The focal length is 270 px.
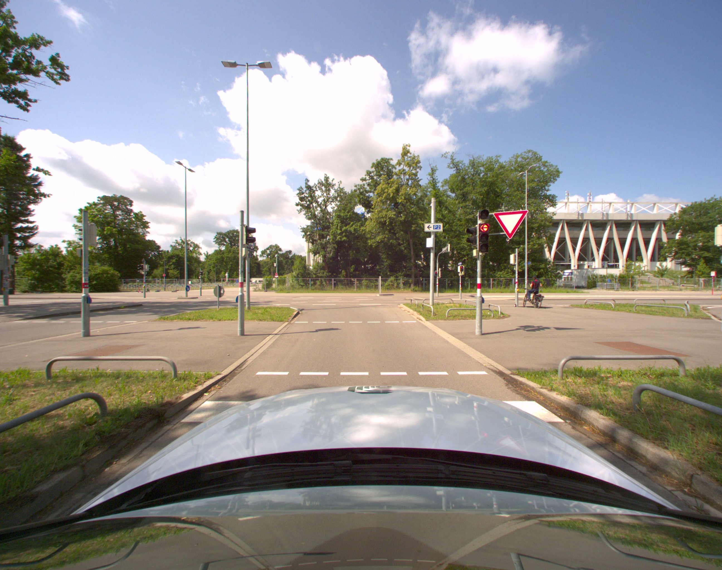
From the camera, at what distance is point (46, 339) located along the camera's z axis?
7.31 metres

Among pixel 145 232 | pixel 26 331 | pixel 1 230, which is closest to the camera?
pixel 26 331

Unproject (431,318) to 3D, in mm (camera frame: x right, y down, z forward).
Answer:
(2622, 1387, 10772)

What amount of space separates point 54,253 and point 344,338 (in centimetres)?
5606

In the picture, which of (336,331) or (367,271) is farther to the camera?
(367,271)

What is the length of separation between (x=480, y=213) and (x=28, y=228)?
68422 millimetres

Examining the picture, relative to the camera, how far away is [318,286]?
138ft

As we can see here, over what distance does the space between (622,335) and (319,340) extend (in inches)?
320

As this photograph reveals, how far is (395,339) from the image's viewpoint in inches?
284

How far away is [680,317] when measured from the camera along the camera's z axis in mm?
10877

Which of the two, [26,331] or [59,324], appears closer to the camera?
[26,331]

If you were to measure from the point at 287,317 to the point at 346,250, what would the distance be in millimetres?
35532

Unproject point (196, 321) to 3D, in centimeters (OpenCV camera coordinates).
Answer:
(-667, 146, 1062)

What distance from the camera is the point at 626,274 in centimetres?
5005

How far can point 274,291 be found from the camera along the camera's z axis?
139 feet

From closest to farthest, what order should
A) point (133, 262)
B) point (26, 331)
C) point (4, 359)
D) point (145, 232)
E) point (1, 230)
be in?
point (4, 359)
point (26, 331)
point (1, 230)
point (133, 262)
point (145, 232)

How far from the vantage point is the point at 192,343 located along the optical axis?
21.4ft

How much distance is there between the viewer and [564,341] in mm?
6753

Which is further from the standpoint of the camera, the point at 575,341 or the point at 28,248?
the point at 28,248

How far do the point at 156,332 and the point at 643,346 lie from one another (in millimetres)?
12618

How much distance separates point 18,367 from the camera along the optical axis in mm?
4665

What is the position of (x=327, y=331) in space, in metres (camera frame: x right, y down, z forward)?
(-1.18, 1.47, 8.28)

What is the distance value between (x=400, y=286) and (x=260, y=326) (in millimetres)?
34444
